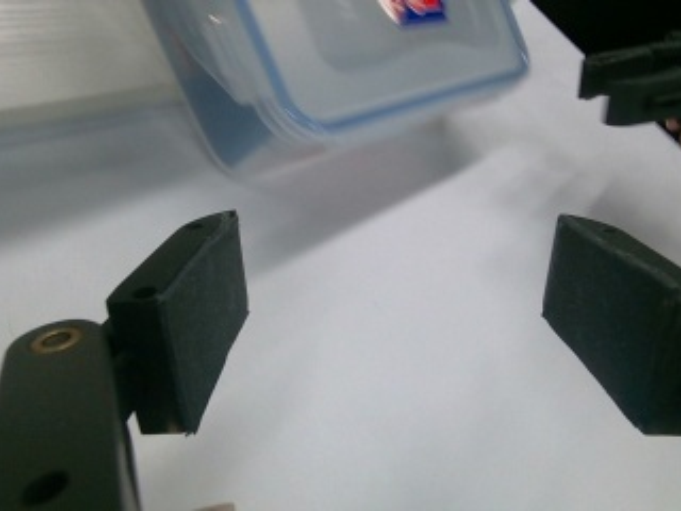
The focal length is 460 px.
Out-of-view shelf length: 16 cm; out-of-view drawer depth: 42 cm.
Find the depth of the container near <341, 64>. Measure in centimeters. Roughly is fine. Say it as you would aloud.
eighteen centimetres
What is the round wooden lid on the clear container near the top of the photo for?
The lid isn't round or wooden; it's clear plastic and rectangular.
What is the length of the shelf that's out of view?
16 cm
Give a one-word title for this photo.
Gripper
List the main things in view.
Black gripper jaws, a clear plastic container with blue edging, a white surface
